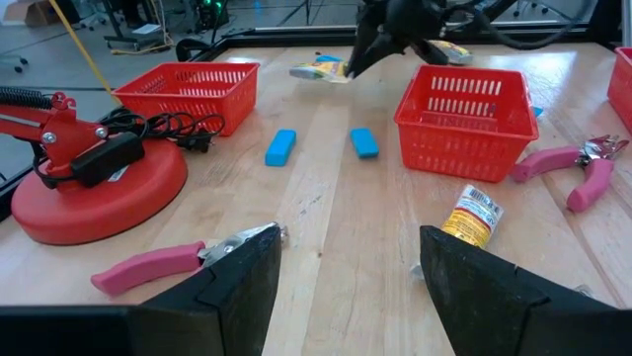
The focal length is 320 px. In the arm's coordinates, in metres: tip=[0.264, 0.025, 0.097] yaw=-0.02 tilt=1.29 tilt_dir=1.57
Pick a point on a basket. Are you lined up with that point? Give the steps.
Basket: pixel (464, 115)
Going straight down, the gripper lands: below the image
Error right in the image ≈ 0.160 m
Error up in the image ≈ 0.285 m
Image right, in the arm's axes = (cos(yaw), sin(yaw)) = (cos(-0.02), sin(-0.02)) = (1.000, -0.020)
Image up, in the arm's axes = (-sin(yaw), cos(yaw)) = (0.020, 1.000)
Move = error right × image right + error up × image up = 0.160 × (1.000, -0.020) + 0.285 × (0.020, 1.000) = (0.166, 0.282) m
Target = tip + move = (0.264, 0.025) + (0.166, 0.282) = (0.430, 0.307) m
Length of the move = √(0.166² + 0.282²) = 0.327 m
Lined up (within 0.02 m)? 0.327 ≥ 0.02, so no
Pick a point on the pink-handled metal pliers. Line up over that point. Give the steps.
Pink-handled metal pliers: pixel (595, 154)
Going straight down, the gripper lands: below the image
Error right in the image ≈ 0.242 m
Error up in the image ≈ 0.177 m
Image right, in the arm's axes = (cos(yaw), sin(yaw)) = (cos(-0.02), sin(-0.02)) = (1.000, -0.020)
Image up, in the arm's axes = (-sin(yaw), cos(yaw)) = (0.020, 1.000)
Move = error right × image right + error up × image up = 0.242 × (1.000, -0.020) + 0.177 × (0.020, 1.000) = (0.246, 0.172) m
Target = tip + move = (0.264, 0.025) + (0.246, 0.172) = (0.510, 0.197) m
Length of the move = √(0.246² + 0.172²) = 0.300 m
Lined up already (within 0.02 m)? 0.300 ≥ 0.02, so no
